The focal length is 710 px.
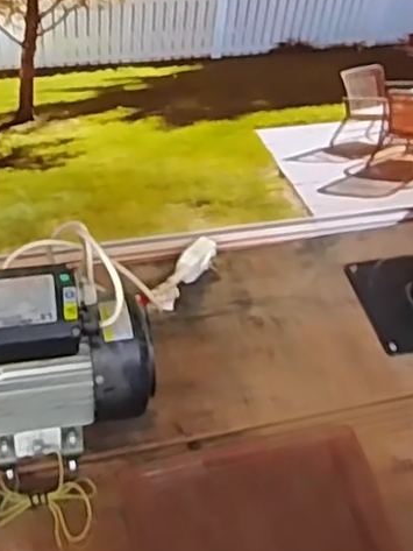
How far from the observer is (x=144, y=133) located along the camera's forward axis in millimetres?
914

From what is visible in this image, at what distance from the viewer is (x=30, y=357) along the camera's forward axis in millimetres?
736

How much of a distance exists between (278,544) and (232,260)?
0.397 m

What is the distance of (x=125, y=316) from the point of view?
0.791 metres

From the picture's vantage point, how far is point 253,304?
106.6 centimetres

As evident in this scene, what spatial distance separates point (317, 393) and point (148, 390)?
0.932 ft

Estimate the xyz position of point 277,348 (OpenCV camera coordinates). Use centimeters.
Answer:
(9.6, 9.4, 102.9)

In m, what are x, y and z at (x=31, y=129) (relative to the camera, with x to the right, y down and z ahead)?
(-0.216, -0.179, 0.858)

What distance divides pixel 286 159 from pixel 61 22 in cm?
39.8

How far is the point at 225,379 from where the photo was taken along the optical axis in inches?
39.11

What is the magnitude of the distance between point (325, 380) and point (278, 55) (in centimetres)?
43.7

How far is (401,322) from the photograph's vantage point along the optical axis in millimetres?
1080

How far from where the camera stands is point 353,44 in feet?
2.903

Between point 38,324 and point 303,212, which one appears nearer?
point 38,324

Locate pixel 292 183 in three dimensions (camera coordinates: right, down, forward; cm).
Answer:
(12.6, -13.7, 105.5)

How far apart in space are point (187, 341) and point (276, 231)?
0.766ft

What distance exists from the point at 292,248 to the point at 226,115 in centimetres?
31.8

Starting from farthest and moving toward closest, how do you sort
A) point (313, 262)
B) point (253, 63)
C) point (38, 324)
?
point (313, 262)
point (253, 63)
point (38, 324)

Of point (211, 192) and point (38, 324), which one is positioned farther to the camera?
point (211, 192)

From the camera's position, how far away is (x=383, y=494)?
35.86 inches

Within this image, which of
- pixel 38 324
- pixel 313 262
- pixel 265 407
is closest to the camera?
pixel 38 324

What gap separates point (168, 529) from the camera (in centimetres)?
86.5

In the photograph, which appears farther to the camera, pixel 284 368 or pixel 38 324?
pixel 284 368
